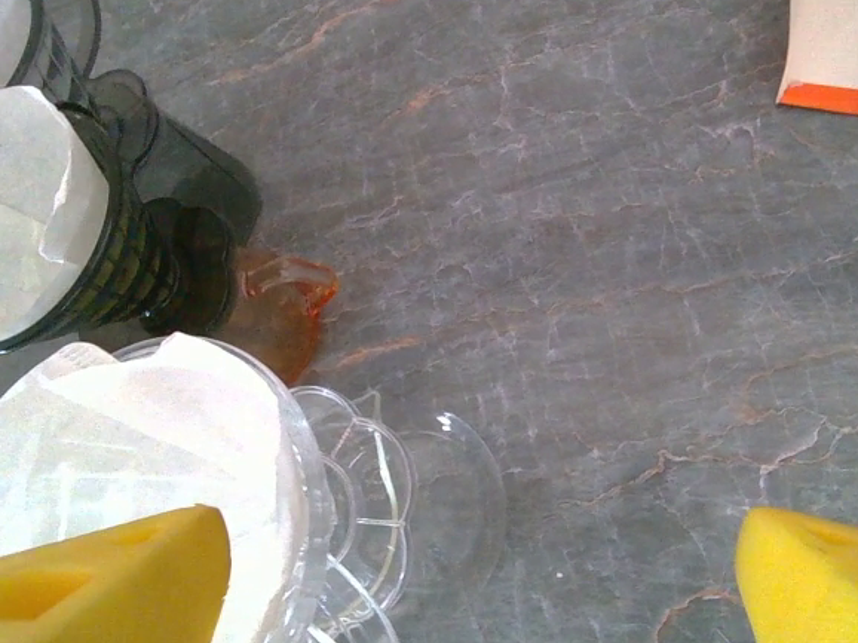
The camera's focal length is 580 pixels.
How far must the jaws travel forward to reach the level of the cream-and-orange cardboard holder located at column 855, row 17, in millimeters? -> 303 millimeters.
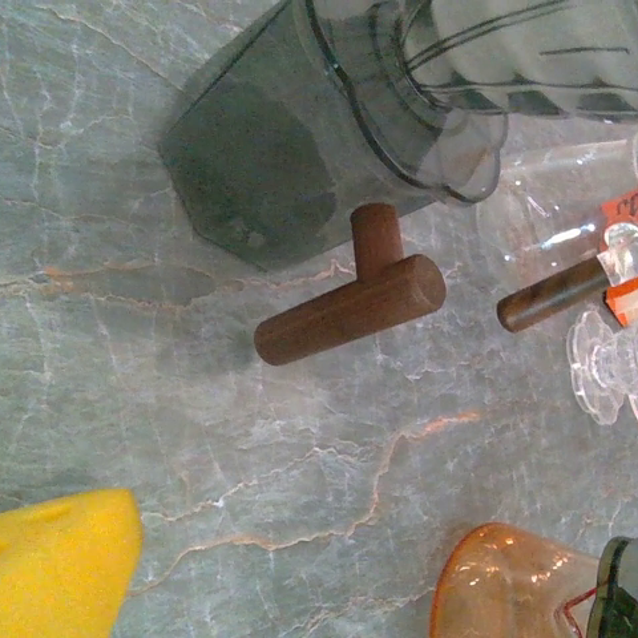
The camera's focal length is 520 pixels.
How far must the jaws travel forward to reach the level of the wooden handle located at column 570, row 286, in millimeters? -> 205 millimeters.
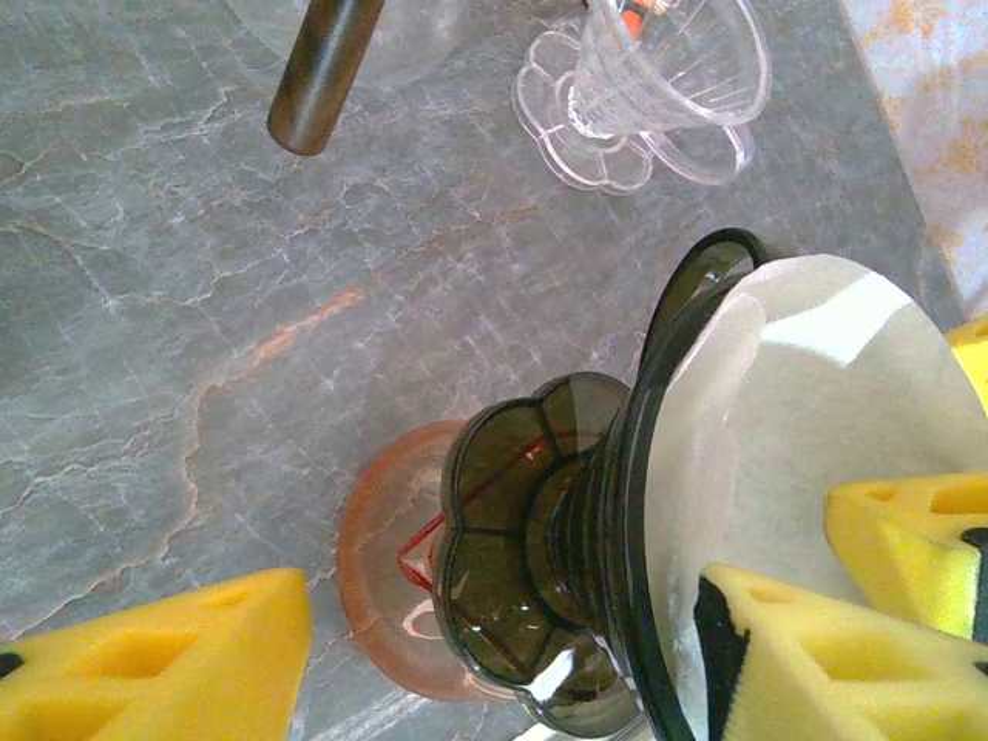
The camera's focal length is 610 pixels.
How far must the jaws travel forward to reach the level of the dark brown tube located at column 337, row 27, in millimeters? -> 149 millimeters.
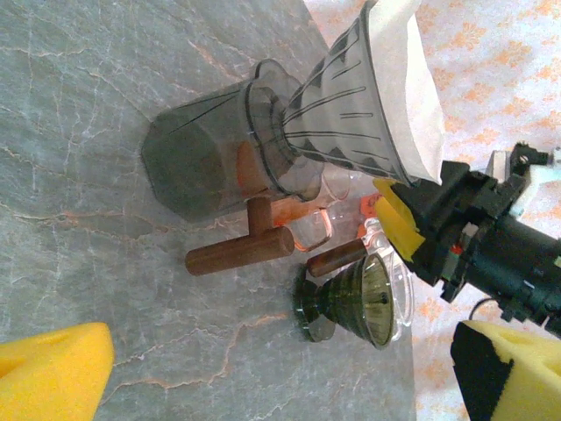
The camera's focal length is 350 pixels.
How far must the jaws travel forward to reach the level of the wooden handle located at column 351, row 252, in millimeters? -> 233 millimeters.
